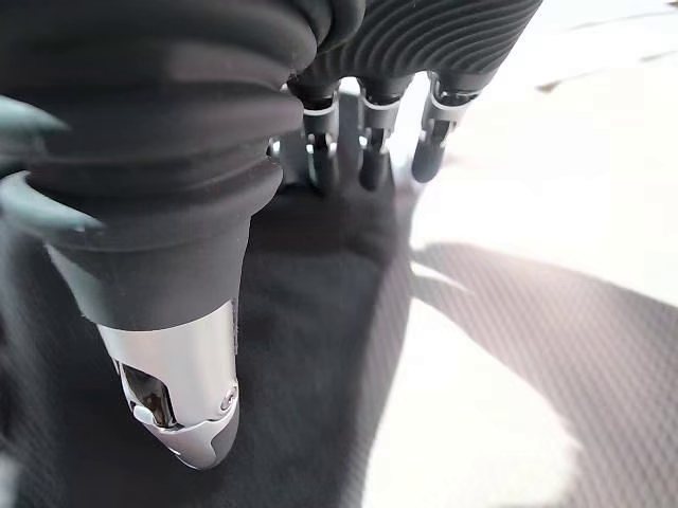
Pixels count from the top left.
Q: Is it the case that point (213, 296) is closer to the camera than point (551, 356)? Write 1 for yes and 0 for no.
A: 1
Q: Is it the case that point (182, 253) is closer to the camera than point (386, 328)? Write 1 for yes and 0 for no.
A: 1
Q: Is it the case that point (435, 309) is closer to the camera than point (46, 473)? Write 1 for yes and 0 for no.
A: 0
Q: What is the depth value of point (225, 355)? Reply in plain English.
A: From the lens, point (225, 355) is about 73 mm away.
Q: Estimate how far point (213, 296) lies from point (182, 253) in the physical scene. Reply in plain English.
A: The actual distance between point (182, 253) and point (213, 296) is close to 12 mm.
